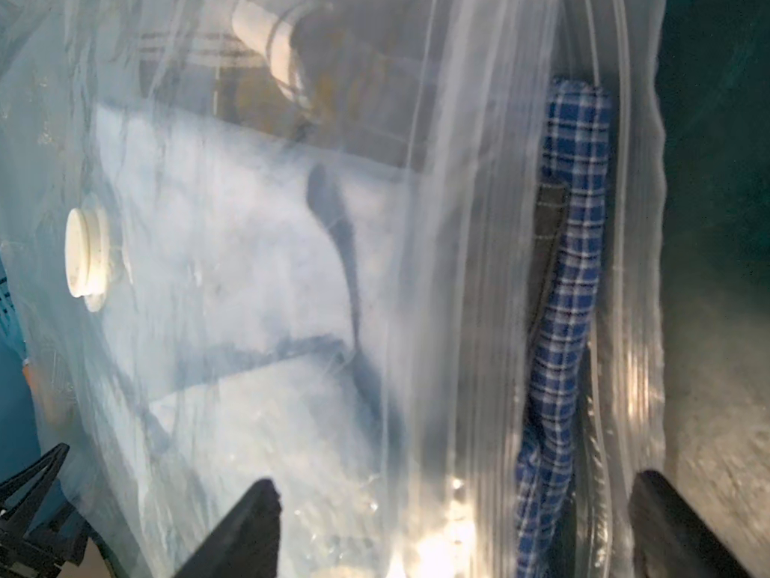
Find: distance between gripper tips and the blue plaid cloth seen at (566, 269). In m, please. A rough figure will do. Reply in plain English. Looks like 0.06 meters.
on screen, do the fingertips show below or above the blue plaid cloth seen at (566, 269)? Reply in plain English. The fingertips appear below the blue plaid cloth seen at (566, 269) in the picture.
